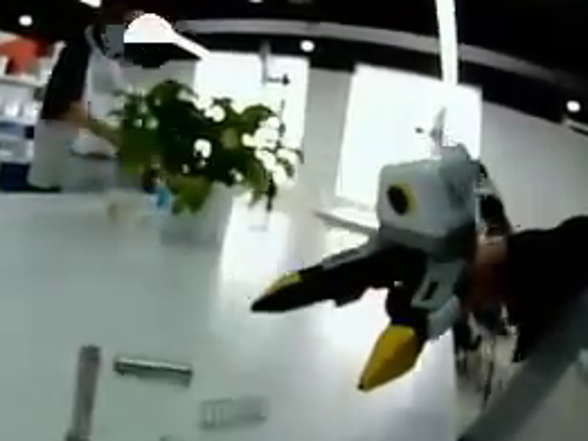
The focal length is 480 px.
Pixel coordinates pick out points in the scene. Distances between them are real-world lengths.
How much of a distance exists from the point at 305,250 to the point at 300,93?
4.16 meters

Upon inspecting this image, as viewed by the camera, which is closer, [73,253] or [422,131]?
[73,253]

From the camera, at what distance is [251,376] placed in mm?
371

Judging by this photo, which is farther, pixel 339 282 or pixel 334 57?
pixel 334 57

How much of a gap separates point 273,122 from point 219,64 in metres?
4.80

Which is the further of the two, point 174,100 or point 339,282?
point 174,100

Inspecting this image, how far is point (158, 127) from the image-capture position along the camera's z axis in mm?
933

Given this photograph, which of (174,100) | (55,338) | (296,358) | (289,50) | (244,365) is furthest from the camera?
(289,50)

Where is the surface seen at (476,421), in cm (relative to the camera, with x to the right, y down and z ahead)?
(16.5, 15.2, 35.7)

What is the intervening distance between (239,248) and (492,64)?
169.83 inches

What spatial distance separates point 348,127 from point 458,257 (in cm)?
466.8

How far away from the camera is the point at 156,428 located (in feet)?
0.84

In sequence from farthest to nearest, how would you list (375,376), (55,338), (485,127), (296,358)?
(485,127) → (296,358) → (55,338) → (375,376)

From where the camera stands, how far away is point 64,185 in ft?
5.19

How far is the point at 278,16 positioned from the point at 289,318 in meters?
4.77

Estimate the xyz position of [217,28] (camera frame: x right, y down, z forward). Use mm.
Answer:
(-721, -2256, 5234)

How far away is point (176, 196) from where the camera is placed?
2.996 feet

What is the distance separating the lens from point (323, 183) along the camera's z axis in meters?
4.86

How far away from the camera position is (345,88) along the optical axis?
4907mm

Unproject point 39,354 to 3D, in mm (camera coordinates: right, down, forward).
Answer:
(-188, 99, 307)

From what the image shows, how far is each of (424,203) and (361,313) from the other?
0.39m

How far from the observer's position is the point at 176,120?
932 mm

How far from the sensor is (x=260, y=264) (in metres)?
0.87
